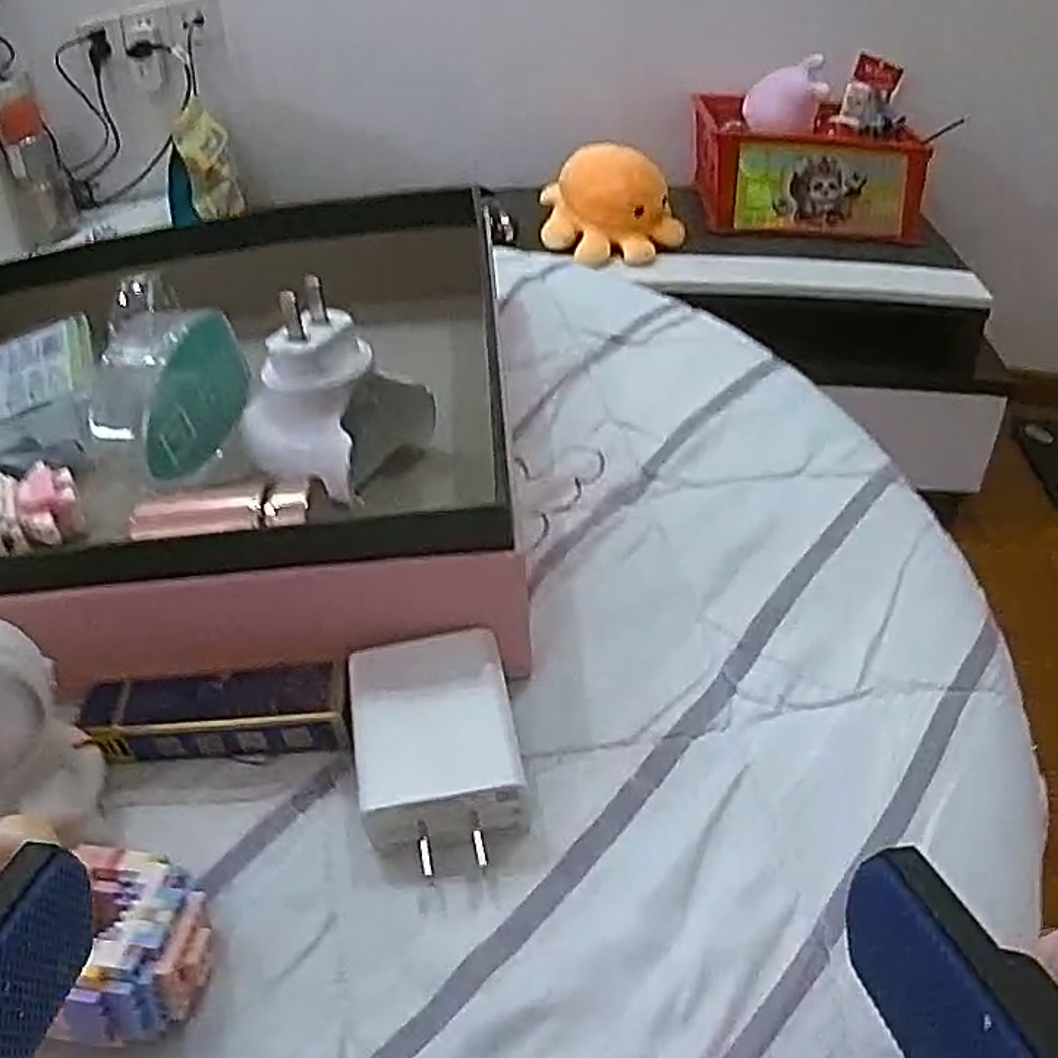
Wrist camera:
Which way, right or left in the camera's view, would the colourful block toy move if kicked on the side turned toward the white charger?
Left

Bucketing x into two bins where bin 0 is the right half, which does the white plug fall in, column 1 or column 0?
Column 1

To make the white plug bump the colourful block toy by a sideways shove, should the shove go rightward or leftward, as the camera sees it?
Leftward

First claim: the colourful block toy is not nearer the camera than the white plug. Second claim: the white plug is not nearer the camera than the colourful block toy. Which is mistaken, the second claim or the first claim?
The first claim

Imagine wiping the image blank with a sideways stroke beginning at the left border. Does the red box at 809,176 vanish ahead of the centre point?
No

